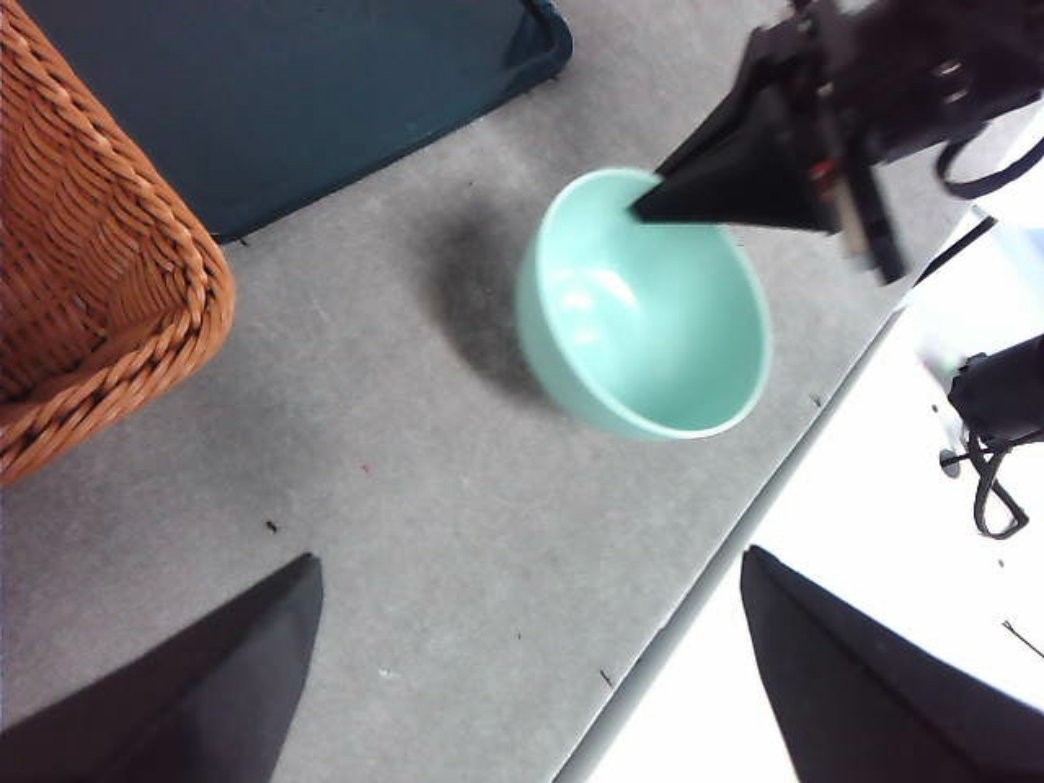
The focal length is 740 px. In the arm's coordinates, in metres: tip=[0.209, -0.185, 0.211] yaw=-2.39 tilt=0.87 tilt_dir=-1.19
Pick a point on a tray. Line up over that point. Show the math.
Tray: at (296, 84)
Spot straight below the gripper: (341, 665)
Offset right in the image ~ -0.051 m
Offset up in the image ~ 0.257 m
Image right, in the arm's axes = (cos(yaw), sin(yaw)) = (cos(-2.39), sin(-2.39)) = (-0.731, -0.683)
Image up, in the arm's axes = (-sin(yaw), cos(yaw)) = (0.683, -0.731)
Move = offset right * image right + offset up * image up = -0.051 * (-0.731, -0.683) + 0.257 * (0.683, -0.731) = (0.213, -0.153) m
New position = tip + move = (0.209, -0.185) + (0.213, -0.153) = (0.422, -0.338) m
Length of the move = sqrt(0.213**2 + (-0.153)**2) = 0.262 m
Lined up to begin with (within 0.02 m)? 0.262 >= 0.02, so no
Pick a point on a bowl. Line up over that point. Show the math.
Bowl: at (645, 304)
Spot straight below the gripper: (341, 665)
Offset right in the image ~ 0.126 m
Offset up in the image ~ 0.172 m
Image right, in the arm's axes = (cos(yaw), sin(yaw)) = (cos(-2.39), sin(-2.39)) = (-0.731, -0.683)
Image up, in the arm's axes = (-sin(yaw), cos(yaw)) = (0.683, -0.731)
Move = offset right * image right + offset up * image up = 0.126 * (-0.731, -0.683) + 0.172 * (0.683, -0.731) = (0.025, -0.212) m
New position = tip + move = (0.209, -0.185) + (0.025, -0.212) = (0.234, -0.397) m
Length of the move = sqrt(0.025**2 + (-0.212)**2) = 0.213 m
Lined up to begin with (within 0.02 m)? 0.213 >= 0.02, so no
